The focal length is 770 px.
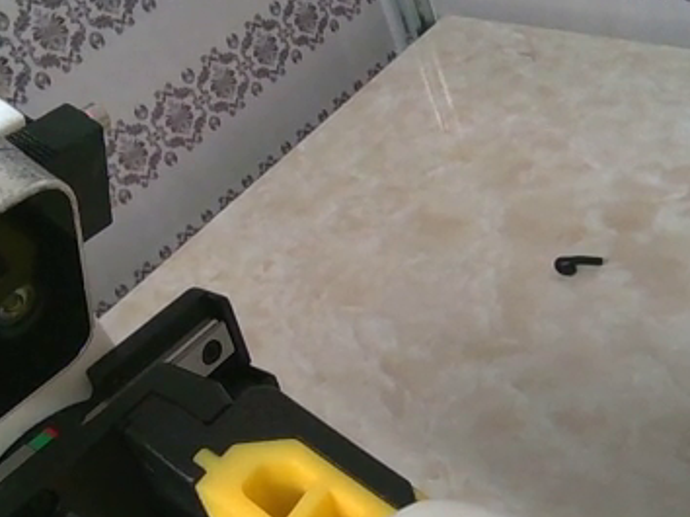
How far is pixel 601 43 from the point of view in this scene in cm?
72.5

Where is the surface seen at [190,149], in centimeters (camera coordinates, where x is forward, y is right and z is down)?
(78.9, -15.7, -11.0)

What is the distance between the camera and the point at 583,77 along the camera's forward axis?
2.289ft

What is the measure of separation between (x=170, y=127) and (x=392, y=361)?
0.367m

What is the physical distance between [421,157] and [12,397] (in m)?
0.602

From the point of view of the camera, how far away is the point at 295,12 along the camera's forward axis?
2.707 feet

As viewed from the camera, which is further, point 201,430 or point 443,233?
point 443,233

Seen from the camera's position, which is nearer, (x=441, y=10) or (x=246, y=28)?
(x=246, y=28)

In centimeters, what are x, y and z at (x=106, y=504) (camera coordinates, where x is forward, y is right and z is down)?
(14.4, -4.6, 4.7)

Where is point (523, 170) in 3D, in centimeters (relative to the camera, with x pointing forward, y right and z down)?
(63.5, 14.6, -7.1)

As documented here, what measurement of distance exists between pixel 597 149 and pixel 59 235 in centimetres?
57.4

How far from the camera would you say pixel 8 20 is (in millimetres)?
641

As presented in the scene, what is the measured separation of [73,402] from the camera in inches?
6.20

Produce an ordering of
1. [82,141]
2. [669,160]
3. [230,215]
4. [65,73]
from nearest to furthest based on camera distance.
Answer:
[82,141] → [669,160] → [65,73] → [230,215]

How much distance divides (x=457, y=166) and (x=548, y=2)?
0.740ft

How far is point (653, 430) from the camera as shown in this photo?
43.1 centimetres

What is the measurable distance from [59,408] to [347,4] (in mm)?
779

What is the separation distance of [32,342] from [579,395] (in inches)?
15.93

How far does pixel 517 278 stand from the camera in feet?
1.815

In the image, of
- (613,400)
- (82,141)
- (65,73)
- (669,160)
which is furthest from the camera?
(65,73)

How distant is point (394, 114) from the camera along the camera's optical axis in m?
0.767

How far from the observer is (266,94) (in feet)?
2.728

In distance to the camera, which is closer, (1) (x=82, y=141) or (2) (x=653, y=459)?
(1) (x=82, y=141)
